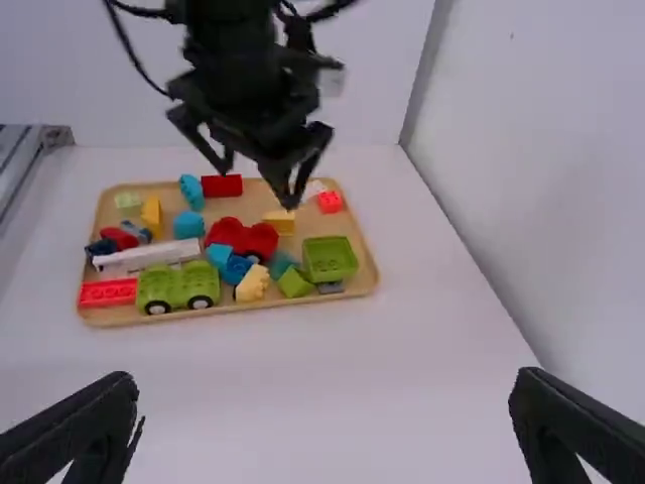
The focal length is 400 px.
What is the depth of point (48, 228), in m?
0.550
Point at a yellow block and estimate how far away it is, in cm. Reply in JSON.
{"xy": [251, 285], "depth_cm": 48.6}
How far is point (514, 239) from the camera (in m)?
0.560
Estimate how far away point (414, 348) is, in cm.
48.4
